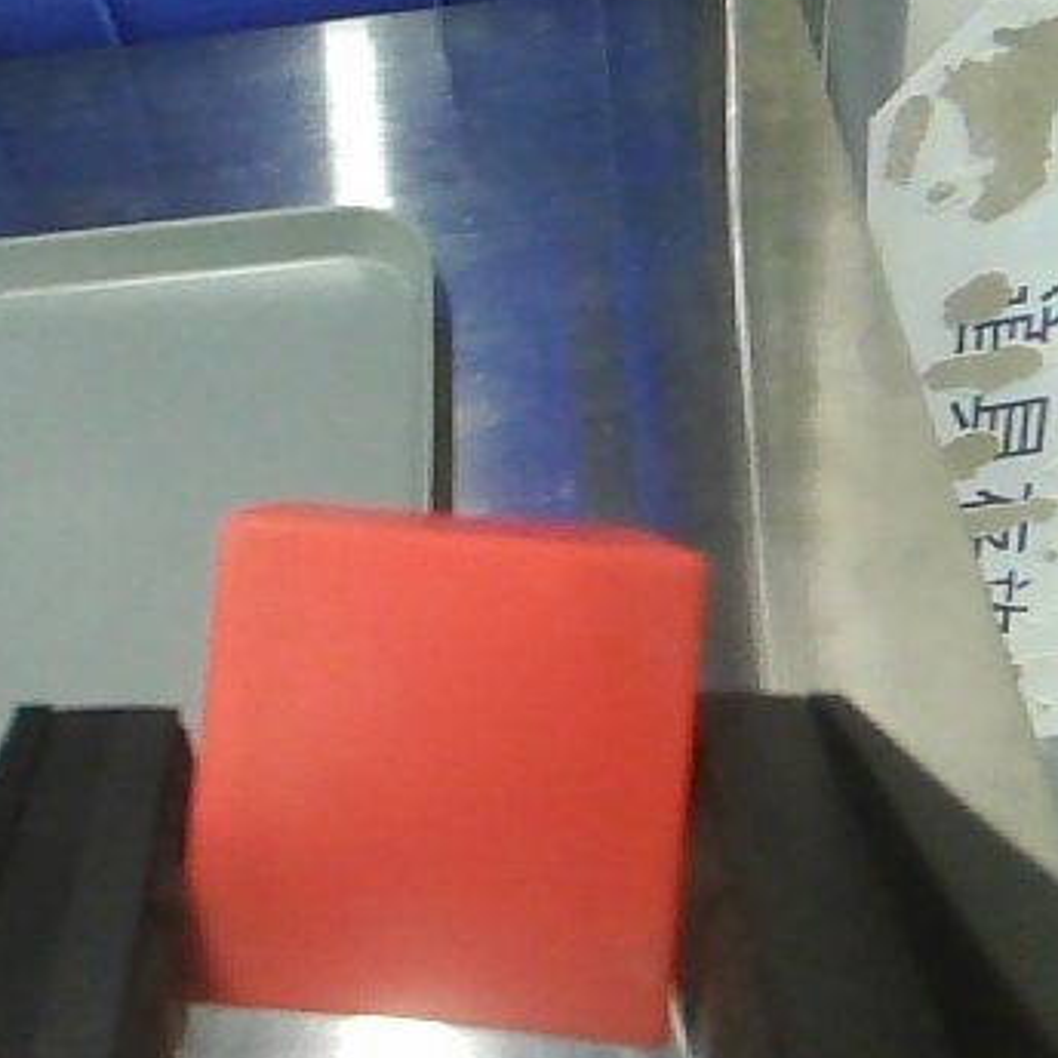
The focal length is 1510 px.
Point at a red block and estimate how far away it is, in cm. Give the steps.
Pixel: (438, 825)
Endpoints: (420, 1016), (468, 520)
Span in the image = √((468 − 420)² + (1016 − 520)²) = 498 px
Actual span ≈ 3.3 cm
Distance = focal length × actual span / span in the image = 1510 × 3.3 / 498 = 10.0 cm
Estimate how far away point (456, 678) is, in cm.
10.0
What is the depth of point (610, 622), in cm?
9.9
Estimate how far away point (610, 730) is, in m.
0.099
